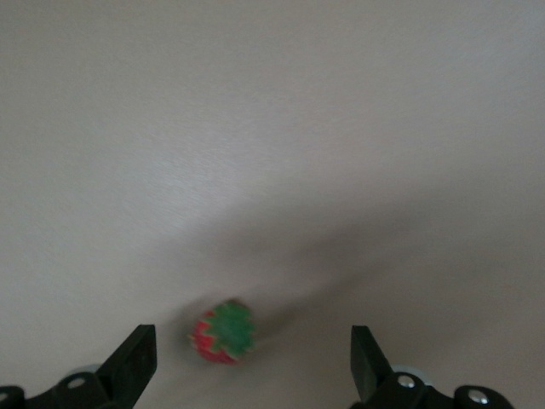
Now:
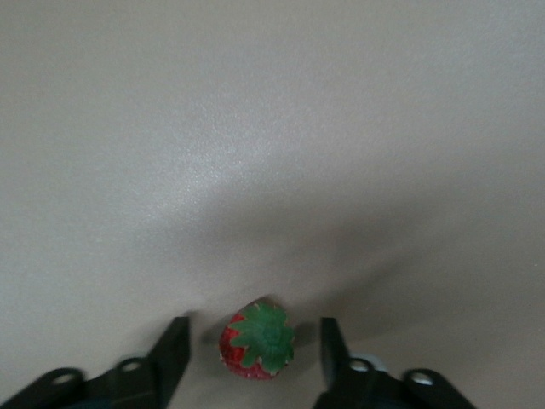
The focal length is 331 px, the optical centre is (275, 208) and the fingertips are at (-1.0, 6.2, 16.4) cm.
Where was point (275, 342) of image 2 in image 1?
[237, 334]
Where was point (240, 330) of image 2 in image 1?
[210, 323]
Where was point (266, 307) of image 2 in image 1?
[234, 306]
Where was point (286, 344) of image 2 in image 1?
[246, 336]
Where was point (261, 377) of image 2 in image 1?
[227, 361]
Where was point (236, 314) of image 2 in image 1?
[208, 311]
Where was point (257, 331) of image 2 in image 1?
[224, 324]
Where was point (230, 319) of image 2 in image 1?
[203, 315]
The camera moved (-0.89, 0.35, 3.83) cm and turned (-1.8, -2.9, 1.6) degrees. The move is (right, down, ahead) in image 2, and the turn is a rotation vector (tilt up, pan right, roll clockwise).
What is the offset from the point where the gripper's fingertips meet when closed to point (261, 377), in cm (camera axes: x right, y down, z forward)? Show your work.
In image 1: (227, 361)
Lens distortion: small
Without the rotation = (227, 361) rotated by (1.8, 2.9, -1.6) degrees = (249, 349)
Shift in y = 349 - 377 = -28 px
Pixels from centre = 349 - 208 = 141 px
Depth = (focal length × move down - pixels from centre × move ahead) / shift = (331 × 0.35 - 141 × 3.83) / (-28) = (115.85 - 540.03) / (-28) = -424.18 / (-28) = 15.1 cm
Right of the camera = (x - centre x) × depth / focal length = (261 - 275) × 15.1 / 331 = -0.6 cm
Down from the camera = (y - centre y) × depth / focal length = (377 - 208) × 15.1 / 331 = 7.7 cm
Offset = (right, down, depth) - fingertips = (-0.6, 7.7, 15.1) - (-1.0, 6.2, 16.4) = (0.4, 1.5, -1.3) cm
Between the fingers? maybe
